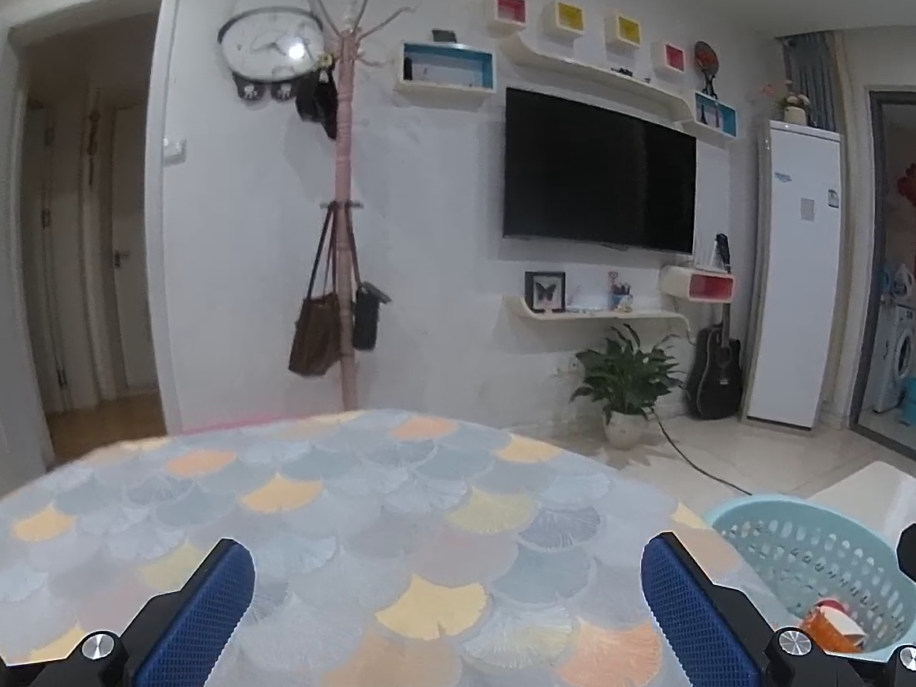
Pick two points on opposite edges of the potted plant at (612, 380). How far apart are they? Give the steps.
Real size ≈ 41.6 cm
Opposite edges: (575, 356), (654, 408)
Size in the image = √((654 − 575)² + (408 − 356)²) = 95 px
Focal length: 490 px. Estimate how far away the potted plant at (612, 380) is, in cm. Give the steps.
Depth = focal length × real size ÷ size in the image = 490 × 41.6 ÷ 95 = 214.6 cm
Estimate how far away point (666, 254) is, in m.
2.168
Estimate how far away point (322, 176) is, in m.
1.571
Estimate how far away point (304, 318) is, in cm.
142.6
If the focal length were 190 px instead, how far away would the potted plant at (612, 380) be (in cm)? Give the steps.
Depth = focal length × real size ÷ size in the image = 190 × 41.6 ÷ 95 = 83.2 cm
